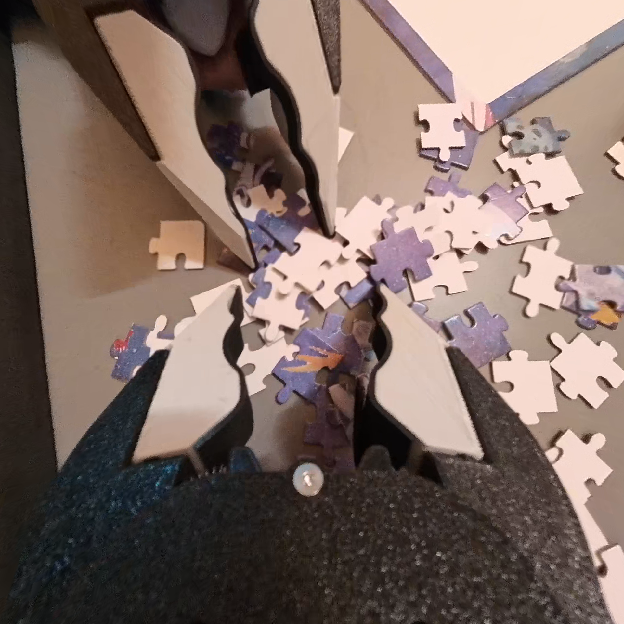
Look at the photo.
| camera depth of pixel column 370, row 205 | 6.3 in |
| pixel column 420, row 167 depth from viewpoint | 6.6 in |
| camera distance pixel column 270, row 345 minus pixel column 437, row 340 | 2.2 in |
